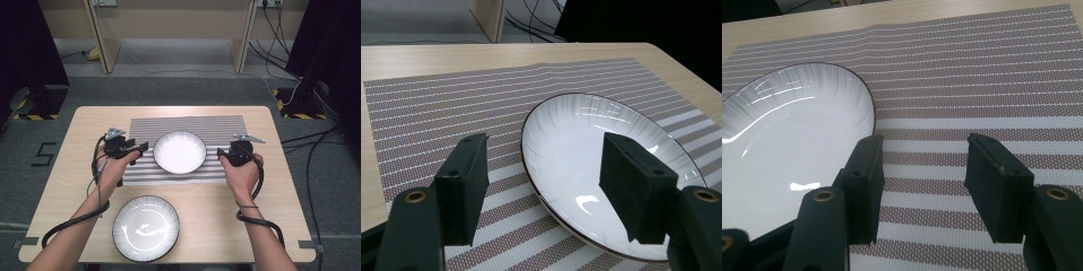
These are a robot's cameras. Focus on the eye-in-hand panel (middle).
- Next: the white plate at x=570, y=147 or the point at x=369, y=236, which is closer to the camera? Answer in a sentence.
- The point at x=369, y=236 is closest.
- What distance separates the point at x=646, y=191 from the white plate at x=570, y=147? In millimeters, please. Answer in a sentence.
- They're about 196 millimetres apart.
- Is the point at x=547, y=54 more in the foreground than the point at x=646, y=191? Answer yes or no.
- No.
- Give the 3D distance separating the point at x=547, y=54 and the point at x=642, y=169. In millimeters, please. Tell me briefly.
- Estimated: 358 millimetres.
- Which one is deeper in the image, the point at x=417, y=143 or the point at x=698, y=157? Answer in a sentence.
- The farther one is the point at x=698, y=157.
- What is the distance between the camera and the point at x=482, y=185? In millimeters, please. Tell me briefly.
- About 89 millimetres from the camera.
- The point at x=642, y=169 — depth? In millimeters, please. Answer in a sentence.
- It's 76 millimetres away.
